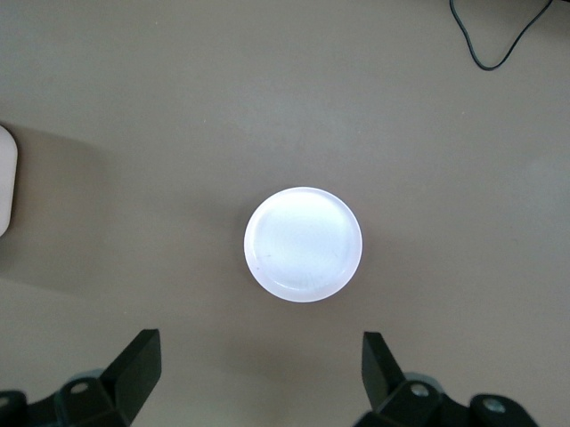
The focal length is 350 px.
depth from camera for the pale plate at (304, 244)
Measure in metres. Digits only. 0.556
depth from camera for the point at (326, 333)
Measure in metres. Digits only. 0.579
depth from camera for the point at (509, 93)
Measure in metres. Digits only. 0.518
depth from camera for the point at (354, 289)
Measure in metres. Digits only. 0.567
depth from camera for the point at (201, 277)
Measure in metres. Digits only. 0.573
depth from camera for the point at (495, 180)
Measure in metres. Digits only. 0.536
